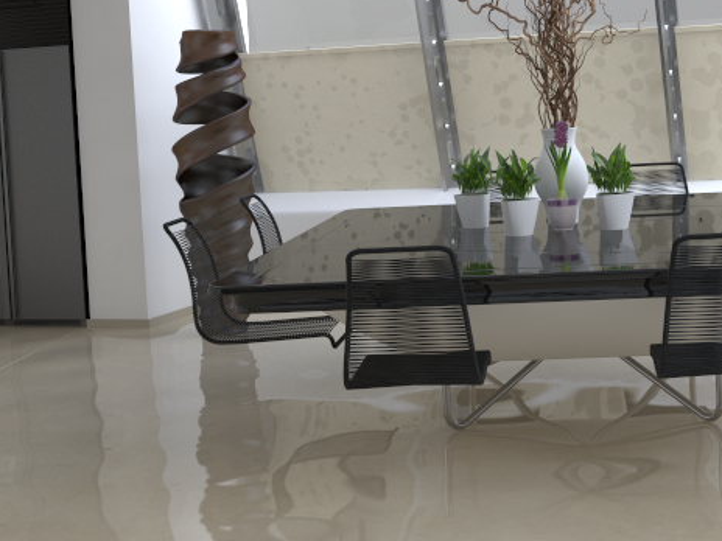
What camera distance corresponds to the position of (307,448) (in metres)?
5.58

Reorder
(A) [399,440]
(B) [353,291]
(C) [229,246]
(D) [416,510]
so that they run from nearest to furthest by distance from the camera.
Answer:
(B) [353,291]
(D) [416,510]
(A) [399,440]
(C) [229,246]

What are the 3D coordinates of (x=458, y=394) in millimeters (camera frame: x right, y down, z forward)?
(448, 561, 6366)

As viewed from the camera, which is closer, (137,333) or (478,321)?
(478,321)

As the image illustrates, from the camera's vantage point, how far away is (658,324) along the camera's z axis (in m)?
5.07

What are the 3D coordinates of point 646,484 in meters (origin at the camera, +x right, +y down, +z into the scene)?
(0.98, 0.73, 4.76)

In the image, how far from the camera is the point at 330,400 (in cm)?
642

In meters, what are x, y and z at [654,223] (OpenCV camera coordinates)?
(1.28, -0.21, 5.97)

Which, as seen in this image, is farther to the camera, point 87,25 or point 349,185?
point 349,185

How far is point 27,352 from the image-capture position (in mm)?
8258

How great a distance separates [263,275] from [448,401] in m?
1.08

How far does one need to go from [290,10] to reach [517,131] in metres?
1.79

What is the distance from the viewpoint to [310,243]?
19.7 ft

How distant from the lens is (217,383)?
699 centimetres

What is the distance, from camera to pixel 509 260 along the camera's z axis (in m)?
4.98

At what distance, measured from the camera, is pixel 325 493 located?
4.94 meters

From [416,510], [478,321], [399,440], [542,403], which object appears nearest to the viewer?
[416,510]

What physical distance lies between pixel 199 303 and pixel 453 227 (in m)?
1.32

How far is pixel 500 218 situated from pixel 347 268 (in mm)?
2446

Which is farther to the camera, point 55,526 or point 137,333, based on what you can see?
point 137,333

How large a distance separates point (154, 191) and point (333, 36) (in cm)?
165

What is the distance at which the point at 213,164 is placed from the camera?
8.57m

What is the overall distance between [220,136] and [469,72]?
1.88 metres
